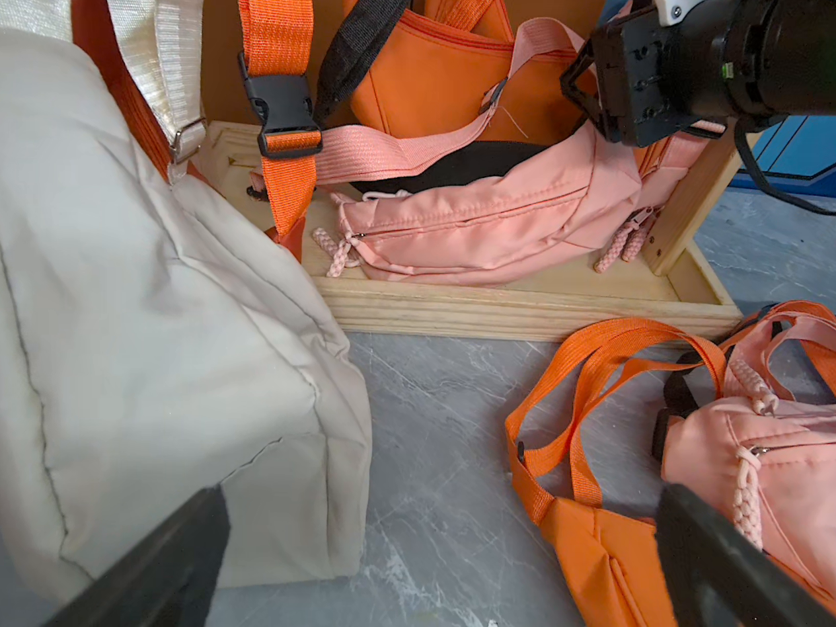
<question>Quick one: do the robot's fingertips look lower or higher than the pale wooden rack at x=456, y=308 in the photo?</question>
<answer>The robot's fingertips are lower in the photo.</answer>
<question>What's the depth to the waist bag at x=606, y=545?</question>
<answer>The waist bag at x=606, y=545 lies at roughly 27.5 centimetres from the camera.</answer>
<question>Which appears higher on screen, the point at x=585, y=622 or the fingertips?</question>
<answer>In the photo, the fingertips appear higher than the point at x=585, y=622.</answer>
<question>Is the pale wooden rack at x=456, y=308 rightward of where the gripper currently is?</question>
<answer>Yes</answer>
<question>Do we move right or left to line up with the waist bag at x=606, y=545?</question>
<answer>For alignment with the waist bag at x=606, y=545, the direction of travel is right.</answer>
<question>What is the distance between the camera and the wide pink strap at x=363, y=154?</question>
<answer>The distance from the camera to the wide pink strap at x=363, y=154 is 36.4 centimetres.</answer>
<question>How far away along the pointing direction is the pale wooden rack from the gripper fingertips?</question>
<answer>The fingertips would come level with the pale wooden rack after a forward move of 27.9 centimetres.</answer>
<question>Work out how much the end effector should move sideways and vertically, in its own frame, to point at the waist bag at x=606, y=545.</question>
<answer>The alignment correction needed for the waist bag at x=606, y=545 in the gripper's frame is 10.0 centimetres to the right and 18.4 centimetres down.</answer>
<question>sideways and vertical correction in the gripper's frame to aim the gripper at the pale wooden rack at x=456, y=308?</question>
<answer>In the end effector's frame, pointing the fingers straight at the pale wooden rack at x=456, y=308 calls for a shift of 1.0 centimetres to the right and 13.2 centimetres down.</answer>
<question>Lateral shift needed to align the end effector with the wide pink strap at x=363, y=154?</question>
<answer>Measured left/right from the fingertips, the wide pink strap at x=363, y=154 sits 6.6 centimetres to the left.</answer>
